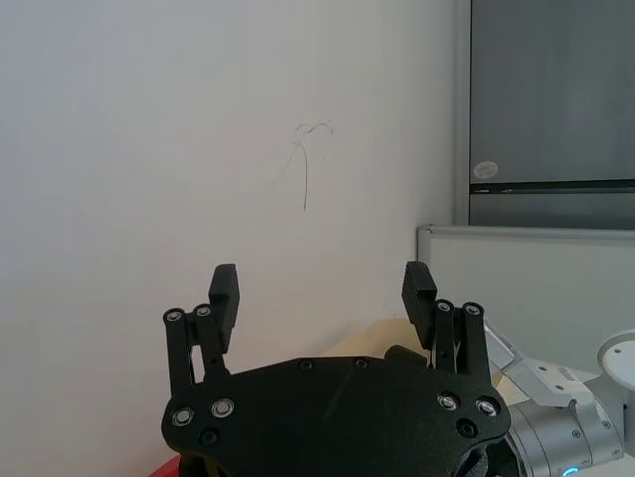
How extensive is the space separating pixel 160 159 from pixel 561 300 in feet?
2.92

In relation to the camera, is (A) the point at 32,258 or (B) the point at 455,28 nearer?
(A) the point at 32,258

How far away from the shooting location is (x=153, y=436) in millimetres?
434

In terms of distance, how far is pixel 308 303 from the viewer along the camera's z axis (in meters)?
0.68

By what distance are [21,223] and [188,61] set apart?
0.837 ft

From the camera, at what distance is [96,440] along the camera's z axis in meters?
0.38

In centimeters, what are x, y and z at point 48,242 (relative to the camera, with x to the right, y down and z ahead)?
(-24.1, 0.3, 34.7)

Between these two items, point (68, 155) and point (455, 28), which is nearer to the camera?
point (68, 155)

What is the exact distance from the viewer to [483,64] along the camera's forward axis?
1.26m

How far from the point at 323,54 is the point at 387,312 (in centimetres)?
58.2

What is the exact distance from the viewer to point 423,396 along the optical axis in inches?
4.53

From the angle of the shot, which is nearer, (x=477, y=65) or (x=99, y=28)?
(x=99, y=28)

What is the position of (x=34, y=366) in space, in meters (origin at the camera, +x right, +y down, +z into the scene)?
(-0.246, 0.110, 0.337)

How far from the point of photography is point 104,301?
38.9cm

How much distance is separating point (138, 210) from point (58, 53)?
15.9 cm

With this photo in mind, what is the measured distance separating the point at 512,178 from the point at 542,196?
0.347ft

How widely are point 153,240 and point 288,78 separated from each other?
1.097ft

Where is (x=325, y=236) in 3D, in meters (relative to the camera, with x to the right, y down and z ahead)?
(0.017, -0.008, 0.716)

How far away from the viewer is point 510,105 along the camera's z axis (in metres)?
1.24

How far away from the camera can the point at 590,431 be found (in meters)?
0.32

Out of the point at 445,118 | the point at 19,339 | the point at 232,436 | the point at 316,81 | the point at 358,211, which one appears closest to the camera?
the point at 232,436

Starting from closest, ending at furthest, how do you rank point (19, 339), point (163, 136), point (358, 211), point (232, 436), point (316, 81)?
point (232, 436), point (19, 339), point (163, 136), point (316, 81), point (358, 211)

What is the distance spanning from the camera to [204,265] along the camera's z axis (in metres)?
0.49
